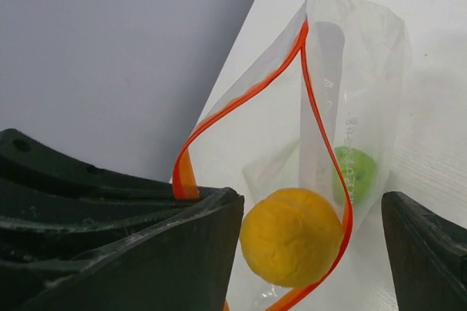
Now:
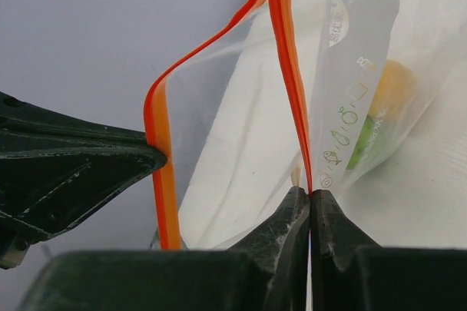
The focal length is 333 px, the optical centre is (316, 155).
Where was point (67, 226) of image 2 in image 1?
moved
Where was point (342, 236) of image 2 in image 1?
on the gripper
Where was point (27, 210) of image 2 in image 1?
moved
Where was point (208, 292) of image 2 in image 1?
on the gripper
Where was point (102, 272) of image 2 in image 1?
on the gripper
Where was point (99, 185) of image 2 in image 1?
moved
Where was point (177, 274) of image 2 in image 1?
on the gripper
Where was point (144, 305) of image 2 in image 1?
on the gripper
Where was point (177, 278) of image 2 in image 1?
on the gripper
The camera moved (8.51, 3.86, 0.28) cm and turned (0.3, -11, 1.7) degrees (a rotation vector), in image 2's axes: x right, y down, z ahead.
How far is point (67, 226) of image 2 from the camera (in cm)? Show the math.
Same point in image 1: it moved, so can't triangulate
Estimated depth: about 19.6 cm
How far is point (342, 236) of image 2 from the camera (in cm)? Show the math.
Same point in image 1: it moves with the camera, so can't triangulate
Estimated depth: about 8.9 cm
